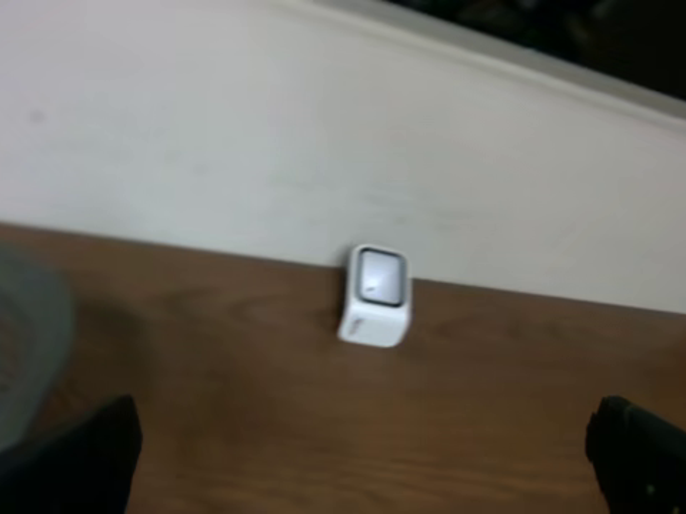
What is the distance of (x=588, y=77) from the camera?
58.2 centimetres

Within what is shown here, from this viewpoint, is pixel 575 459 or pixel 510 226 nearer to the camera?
pixel 575 459

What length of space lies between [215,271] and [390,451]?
1.107 feet

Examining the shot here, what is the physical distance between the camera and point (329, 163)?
0.604 metres

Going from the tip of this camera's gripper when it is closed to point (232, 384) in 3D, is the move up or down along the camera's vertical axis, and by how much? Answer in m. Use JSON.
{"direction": "down", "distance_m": 0.117}

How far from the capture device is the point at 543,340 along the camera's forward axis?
765mm

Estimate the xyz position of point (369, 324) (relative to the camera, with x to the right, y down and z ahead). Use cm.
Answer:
(3.6, 9.1, 62.1)

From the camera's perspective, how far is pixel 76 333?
1.773 feet

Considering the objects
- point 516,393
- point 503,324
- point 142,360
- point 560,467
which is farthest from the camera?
point 503,324

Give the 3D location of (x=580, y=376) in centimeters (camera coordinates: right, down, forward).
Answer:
(38.6, 19.3, 73.2)

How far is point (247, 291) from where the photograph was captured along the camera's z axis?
656 millimetres

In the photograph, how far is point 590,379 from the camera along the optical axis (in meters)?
0.736

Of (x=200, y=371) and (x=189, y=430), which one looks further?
(x=200, y=371)

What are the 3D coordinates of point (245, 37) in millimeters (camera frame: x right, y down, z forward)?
(-101, -228, 486)

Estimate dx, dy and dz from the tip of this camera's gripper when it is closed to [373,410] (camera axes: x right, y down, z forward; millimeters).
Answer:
(36, 159, 487)

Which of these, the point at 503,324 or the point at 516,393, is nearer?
the point at 516,393

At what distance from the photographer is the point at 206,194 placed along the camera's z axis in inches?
24.42

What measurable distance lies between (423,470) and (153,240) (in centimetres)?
47.2

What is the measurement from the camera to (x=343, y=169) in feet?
2.004

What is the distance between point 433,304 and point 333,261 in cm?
17.7

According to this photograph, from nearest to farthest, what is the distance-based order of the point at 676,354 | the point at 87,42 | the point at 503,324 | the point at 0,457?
the point at 0,457 < the point at 87,42 < the point at 503,324 < the point at 676,354

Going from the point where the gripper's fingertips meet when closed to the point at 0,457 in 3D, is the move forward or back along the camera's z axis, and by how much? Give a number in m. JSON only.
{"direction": "back", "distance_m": 0.025}

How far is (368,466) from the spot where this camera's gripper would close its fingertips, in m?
0.481

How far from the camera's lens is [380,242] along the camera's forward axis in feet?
2.335

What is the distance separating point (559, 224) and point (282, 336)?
465 mm

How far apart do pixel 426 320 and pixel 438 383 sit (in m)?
0.110

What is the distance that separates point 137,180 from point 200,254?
13.5cm
